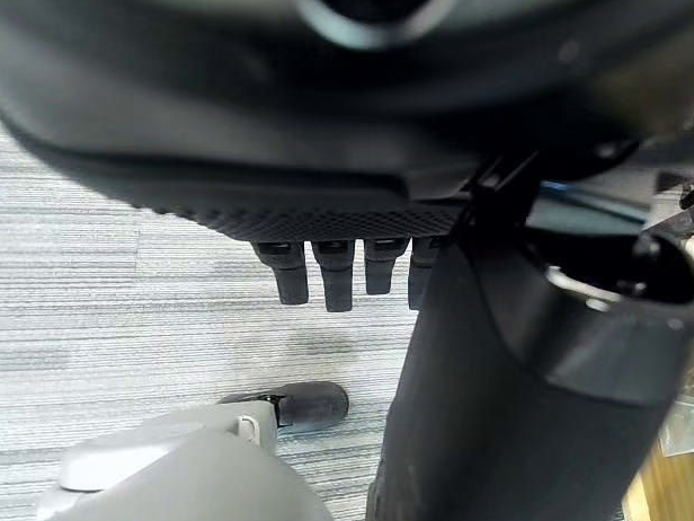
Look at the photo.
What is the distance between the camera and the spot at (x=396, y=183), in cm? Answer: I'd estimate 6.3 centimetres.
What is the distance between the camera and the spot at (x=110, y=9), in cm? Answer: I'd estimate 4.0 centimetres.
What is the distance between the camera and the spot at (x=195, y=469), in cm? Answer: I'd estimate 12.0 centimetres.
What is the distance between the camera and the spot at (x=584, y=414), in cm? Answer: I'd estimate 4.9 centimetres.
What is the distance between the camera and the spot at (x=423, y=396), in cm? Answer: I'd estimate 7.1 centimetres.
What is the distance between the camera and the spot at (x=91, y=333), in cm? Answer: I'd estimate 52.1 centimetres.
